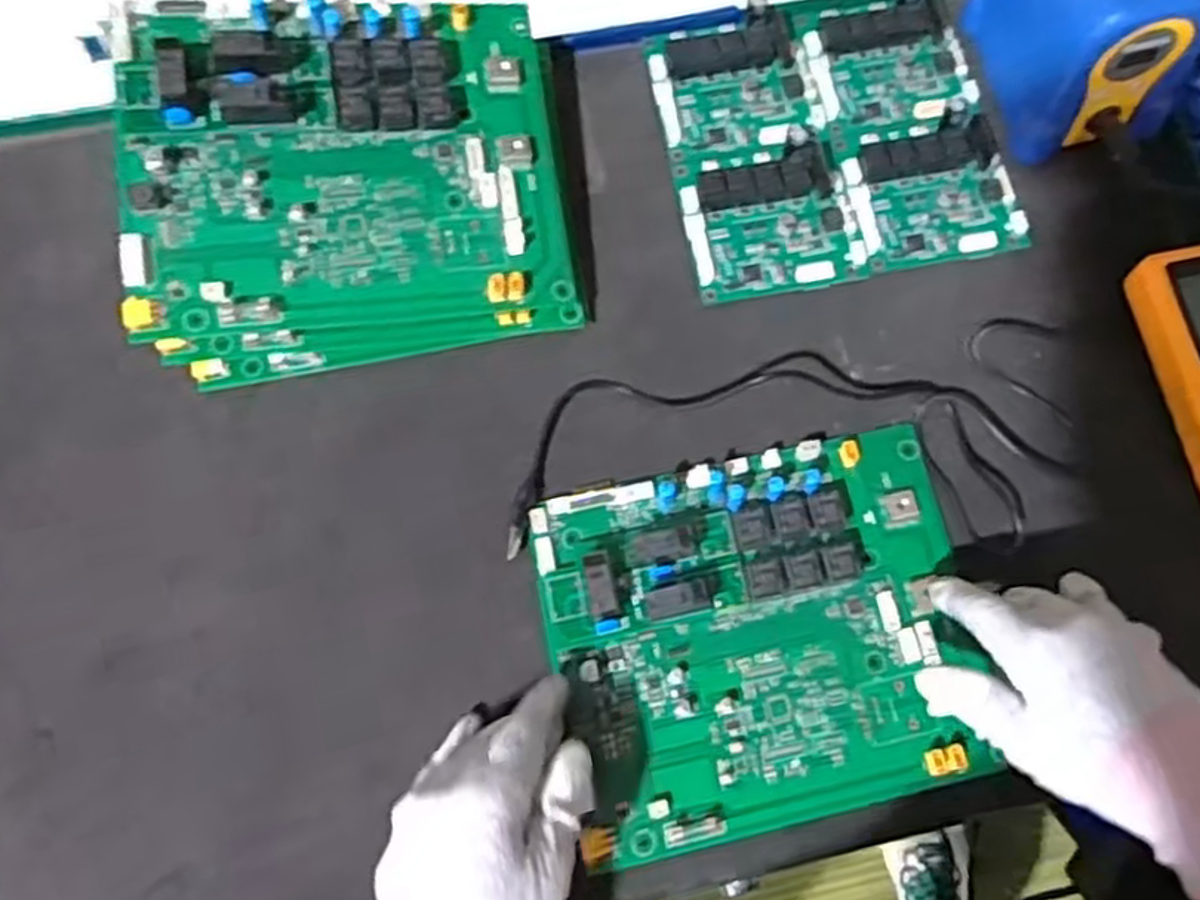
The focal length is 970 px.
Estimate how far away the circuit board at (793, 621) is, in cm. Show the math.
Opposite edges: (548, 661), (953, 564)
Actual size ≈ 19.6 cm
Apparent size = √((953 − 548)² + (661 − 564)²) = 416 px
Depth = focal length × actual size ÷ apparent size = 970 × 19.6 ÷ 416 = 45.7 cm
